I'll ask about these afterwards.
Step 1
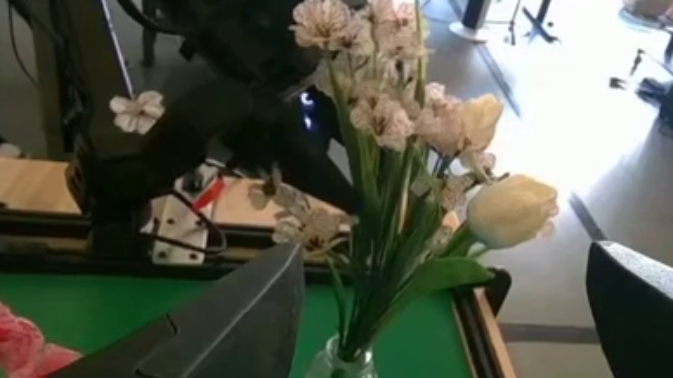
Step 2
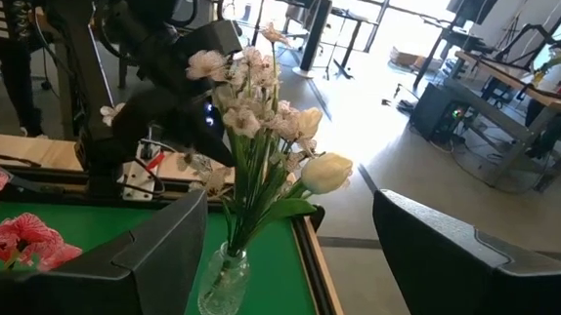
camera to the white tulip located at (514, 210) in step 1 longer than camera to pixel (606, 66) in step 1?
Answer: nope
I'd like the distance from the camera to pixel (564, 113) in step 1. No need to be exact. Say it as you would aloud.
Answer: three hundred fourteen centimetres
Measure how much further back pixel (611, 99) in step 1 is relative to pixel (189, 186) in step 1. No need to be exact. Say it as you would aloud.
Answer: two hundred seventy-five centimetres
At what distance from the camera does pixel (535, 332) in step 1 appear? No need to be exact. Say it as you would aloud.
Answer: one hundred seventy-five centimetres
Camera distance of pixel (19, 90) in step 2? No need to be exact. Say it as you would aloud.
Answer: one hundred fifty-one centimetres
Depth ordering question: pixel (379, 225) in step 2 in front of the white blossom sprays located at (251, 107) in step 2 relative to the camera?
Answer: yep
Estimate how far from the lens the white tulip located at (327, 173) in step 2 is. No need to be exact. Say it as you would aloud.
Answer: twenty-seven centimetres
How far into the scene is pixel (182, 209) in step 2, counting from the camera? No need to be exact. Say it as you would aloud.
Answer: nine centimetres
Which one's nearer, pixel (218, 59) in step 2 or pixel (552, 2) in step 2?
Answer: pixel (218, 59) in step 2
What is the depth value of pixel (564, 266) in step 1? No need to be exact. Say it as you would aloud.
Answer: two hundred four centimetres
